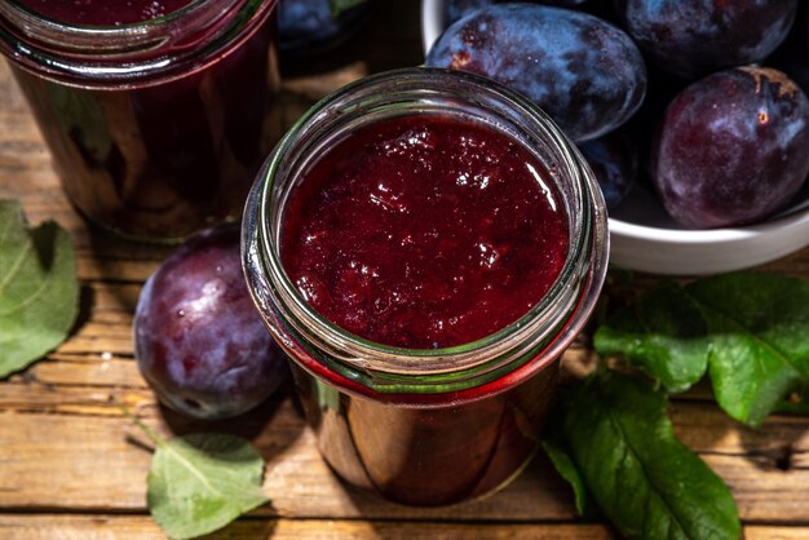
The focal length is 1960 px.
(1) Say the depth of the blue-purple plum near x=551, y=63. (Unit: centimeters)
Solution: approximately 45.4 cm
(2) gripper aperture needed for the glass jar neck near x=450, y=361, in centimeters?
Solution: approximately 8.0 cm
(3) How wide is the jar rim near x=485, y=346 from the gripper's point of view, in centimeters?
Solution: approximately 7.7 cm
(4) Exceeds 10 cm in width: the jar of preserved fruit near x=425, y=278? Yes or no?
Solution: no
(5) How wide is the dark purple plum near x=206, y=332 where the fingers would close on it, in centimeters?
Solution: approximately 3.2 cm
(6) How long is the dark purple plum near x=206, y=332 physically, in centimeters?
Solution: approximately 4.5 cm
